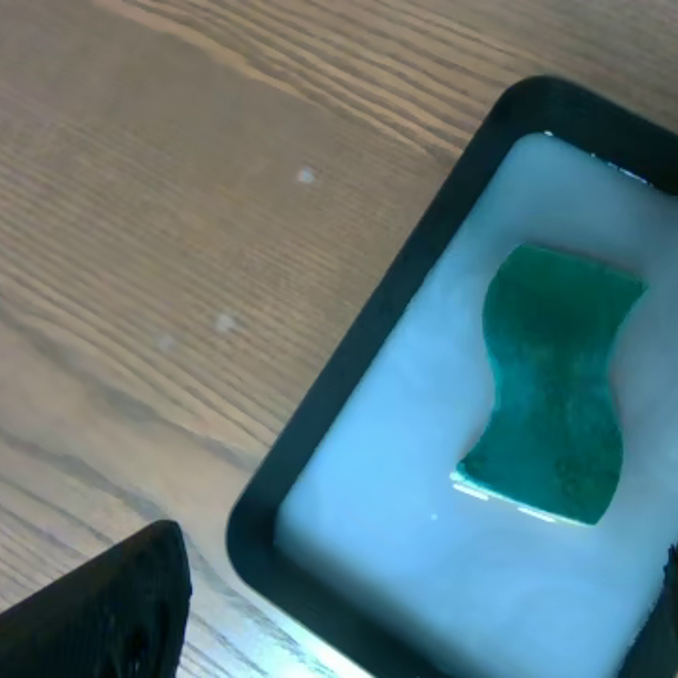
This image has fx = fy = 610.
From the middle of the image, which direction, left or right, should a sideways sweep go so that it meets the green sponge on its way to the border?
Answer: right
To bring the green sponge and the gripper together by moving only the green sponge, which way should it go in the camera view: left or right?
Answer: left
